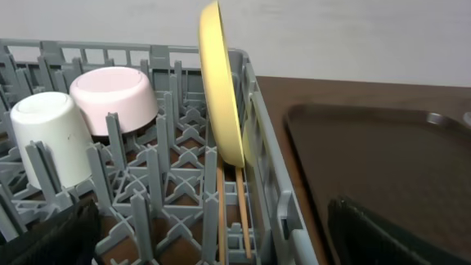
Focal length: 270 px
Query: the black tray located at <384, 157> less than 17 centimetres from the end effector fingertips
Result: No
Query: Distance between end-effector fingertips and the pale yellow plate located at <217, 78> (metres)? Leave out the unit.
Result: 0.19
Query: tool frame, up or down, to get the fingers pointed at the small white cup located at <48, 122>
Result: down
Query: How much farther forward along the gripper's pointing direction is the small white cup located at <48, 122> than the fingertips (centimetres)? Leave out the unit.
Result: 17
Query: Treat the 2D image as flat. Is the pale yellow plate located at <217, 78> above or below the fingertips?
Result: Above
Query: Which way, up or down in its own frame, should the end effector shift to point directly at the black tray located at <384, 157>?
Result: down
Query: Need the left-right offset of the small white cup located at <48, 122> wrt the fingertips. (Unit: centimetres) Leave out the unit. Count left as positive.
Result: +17
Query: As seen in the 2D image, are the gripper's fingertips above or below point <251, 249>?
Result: Above
